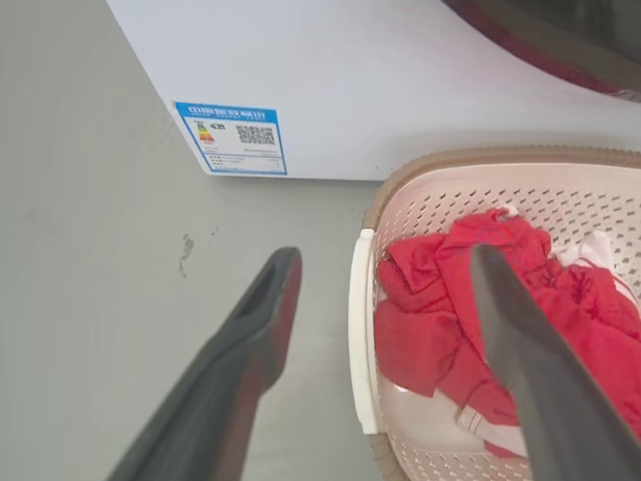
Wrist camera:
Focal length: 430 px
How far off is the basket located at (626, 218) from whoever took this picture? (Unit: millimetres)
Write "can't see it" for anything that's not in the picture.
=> 350 mm.
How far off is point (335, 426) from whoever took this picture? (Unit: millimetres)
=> 384 mm.
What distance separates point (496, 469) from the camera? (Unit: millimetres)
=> 321 mm.
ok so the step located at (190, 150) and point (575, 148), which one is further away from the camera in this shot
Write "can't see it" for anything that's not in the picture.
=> can't see it
